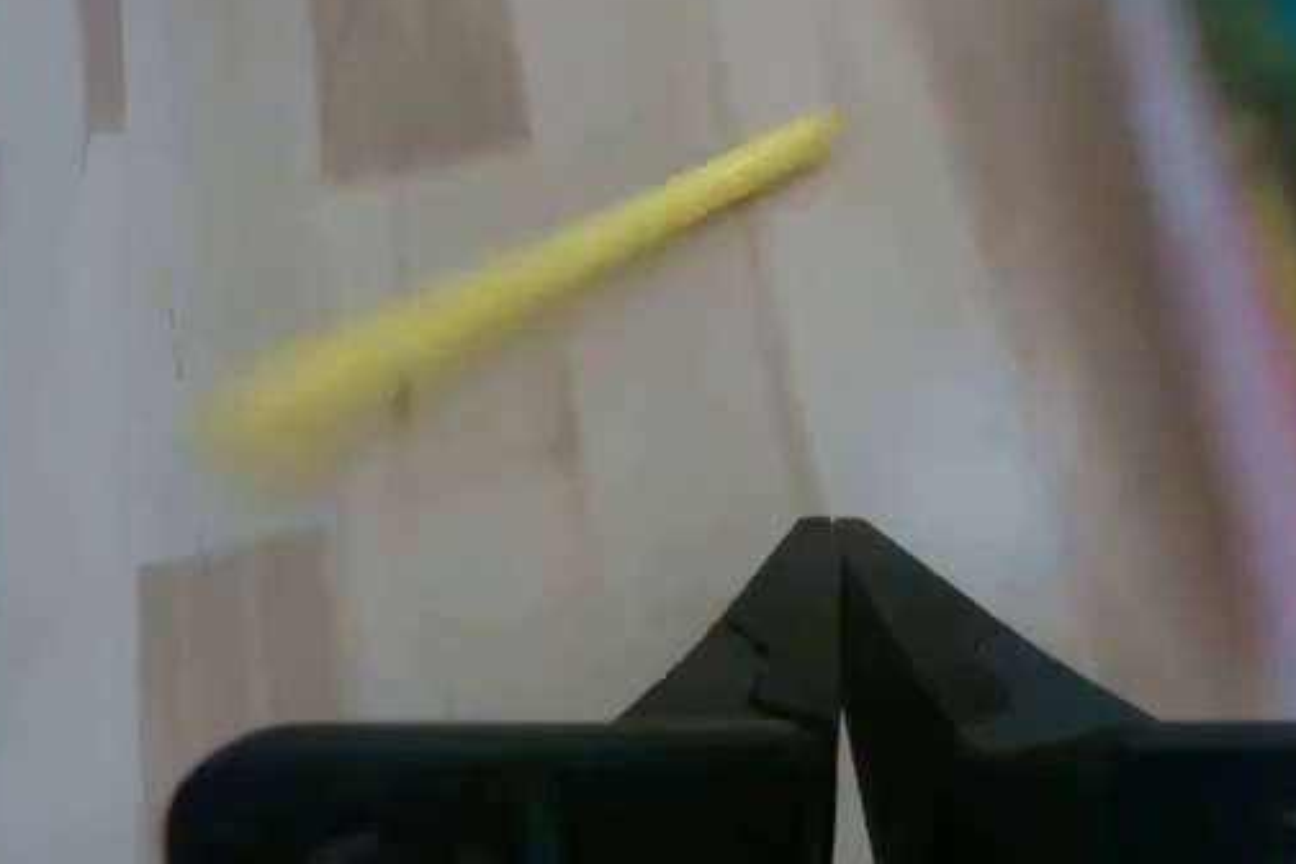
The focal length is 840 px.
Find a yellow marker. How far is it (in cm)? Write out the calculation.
Pixel: (340, 371)
Endpoints: (217, 440), (808, 116)
Size in the image = sqrt((808 - 217)**2 + (440 - 116)**2) = 674 px
Physical size ~ 13.6 cm
Depth = focal length * physical size / size in the image = 840 * 13.6 / 674 = 16.9 cm
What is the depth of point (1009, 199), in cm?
17.2
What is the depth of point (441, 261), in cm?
17.3
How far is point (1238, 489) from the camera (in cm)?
14.8
